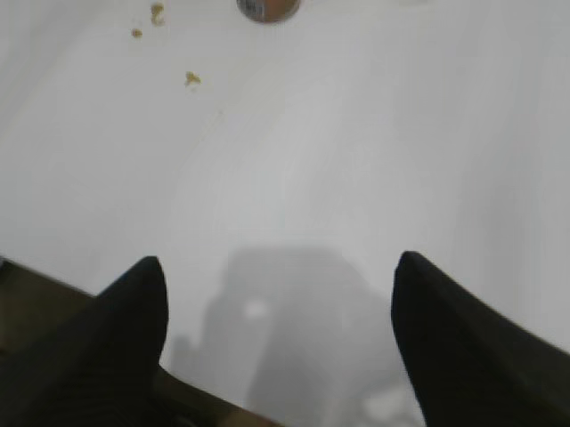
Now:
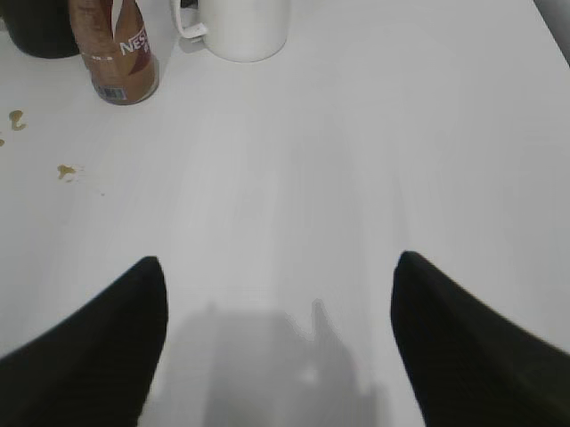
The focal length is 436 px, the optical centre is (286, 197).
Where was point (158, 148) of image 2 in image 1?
[283, 76]
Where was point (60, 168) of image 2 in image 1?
[188, 75]
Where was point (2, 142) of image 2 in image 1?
[140, 34]
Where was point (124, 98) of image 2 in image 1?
[262, 14]
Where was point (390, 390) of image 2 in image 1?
hidden
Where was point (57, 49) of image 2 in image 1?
out of view
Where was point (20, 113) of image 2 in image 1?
[161, 8]
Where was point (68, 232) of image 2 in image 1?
[182, 140]
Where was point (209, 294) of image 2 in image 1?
[298, 240]
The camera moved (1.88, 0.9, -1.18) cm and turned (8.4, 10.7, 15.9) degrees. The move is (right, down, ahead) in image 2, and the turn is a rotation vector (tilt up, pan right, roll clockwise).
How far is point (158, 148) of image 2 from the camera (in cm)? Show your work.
Same point in image 1: (283, 76)
Lens distortion: small
Without the rotation = (283, 76) rotated by (-8.4, -10.7, -15.9) degrees = (178, 156)
Shift in x = 178 - 158 = 20 px
Pixels from centre = 178 - 286 = -108 px
Depth = (focal length * move right - pixels from centre * move ahead) / shift = (436 * 1.88 - (-108) * (-1.18)) / 20 = (819.68 - 127.44) / 20 = 692.24 / 20 = 34.6 cm
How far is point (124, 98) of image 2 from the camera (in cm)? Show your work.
Same point in image 1: (262, 14)
Lens distortion: small
Without the rotation = (262, 14) rotated by (-8.4, -10.7, -15.9) degrees = (142, 104)
Shift in x = 142 - 124 = 18 px
Pixels from centre = 142 - 286 = -144 px
Depth = (focal length * move right - pixels from centre * move ahead) / shift = (436 * 1.88 - (-144) * (-1.18)) / 18 = (819.68 - 169.92) / 18 = 649.76 / 18 = 36.1 cm
